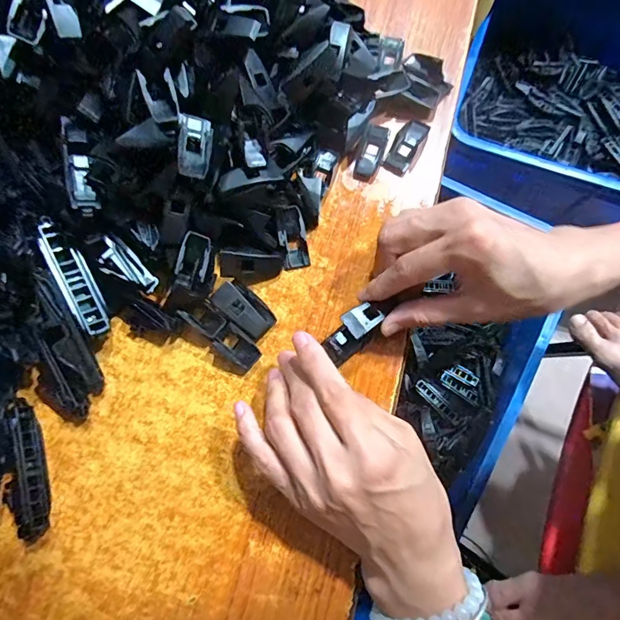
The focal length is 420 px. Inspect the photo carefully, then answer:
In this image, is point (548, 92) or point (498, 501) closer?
point (548, 92)

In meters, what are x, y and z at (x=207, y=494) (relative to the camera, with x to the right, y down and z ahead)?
(-0.063, 0.115, 0.261)

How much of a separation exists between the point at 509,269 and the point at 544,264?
2.1 cm

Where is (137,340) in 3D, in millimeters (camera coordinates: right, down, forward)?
(-117, 21, 286)

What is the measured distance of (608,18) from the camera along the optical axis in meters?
0.755

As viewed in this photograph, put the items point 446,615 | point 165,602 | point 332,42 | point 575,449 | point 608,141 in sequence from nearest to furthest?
1. point 446,615
2. point 165,602
3. point 332,42
4. point 575,449
5. point 608,141

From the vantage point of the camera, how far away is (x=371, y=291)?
0.257 meters

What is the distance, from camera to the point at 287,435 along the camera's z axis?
22.2 cm

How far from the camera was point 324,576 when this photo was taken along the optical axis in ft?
0.814

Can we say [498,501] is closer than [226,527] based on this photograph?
No

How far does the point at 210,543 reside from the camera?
255 mm

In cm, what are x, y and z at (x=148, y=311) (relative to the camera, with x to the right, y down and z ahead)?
(-10.5, 0.1, 27.2)

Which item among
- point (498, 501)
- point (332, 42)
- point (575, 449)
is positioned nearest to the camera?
point (332, 42)

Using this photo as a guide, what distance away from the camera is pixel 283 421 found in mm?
225

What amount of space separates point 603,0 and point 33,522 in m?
1.063

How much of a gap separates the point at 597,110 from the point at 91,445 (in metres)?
0.851

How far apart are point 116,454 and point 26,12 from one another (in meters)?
0.279

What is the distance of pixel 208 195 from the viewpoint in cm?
26.5

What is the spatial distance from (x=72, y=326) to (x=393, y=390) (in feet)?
0.681

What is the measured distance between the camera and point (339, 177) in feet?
1.011

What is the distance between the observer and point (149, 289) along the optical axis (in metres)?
0.269

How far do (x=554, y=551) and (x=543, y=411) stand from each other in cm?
38.2

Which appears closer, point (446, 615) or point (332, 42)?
point (446, 615)
